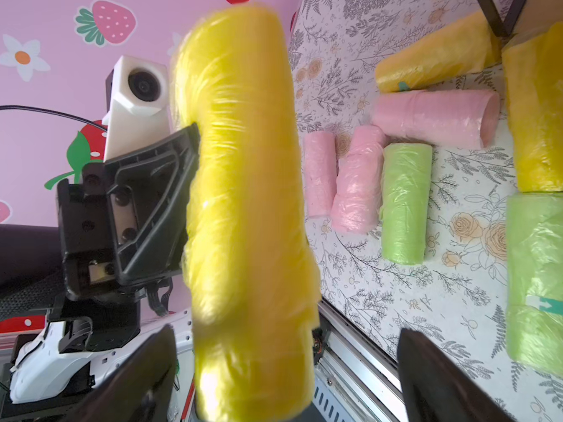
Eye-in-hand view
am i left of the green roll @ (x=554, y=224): yes
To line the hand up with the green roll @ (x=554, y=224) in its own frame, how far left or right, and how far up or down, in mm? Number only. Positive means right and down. 226, 40
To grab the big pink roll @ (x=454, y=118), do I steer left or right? right
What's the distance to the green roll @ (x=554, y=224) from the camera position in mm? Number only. 235
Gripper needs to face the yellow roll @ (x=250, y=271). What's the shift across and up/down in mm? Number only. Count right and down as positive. -11, -23
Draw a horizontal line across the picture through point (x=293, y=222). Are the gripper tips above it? no
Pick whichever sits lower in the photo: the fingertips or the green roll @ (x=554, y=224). the fingertips
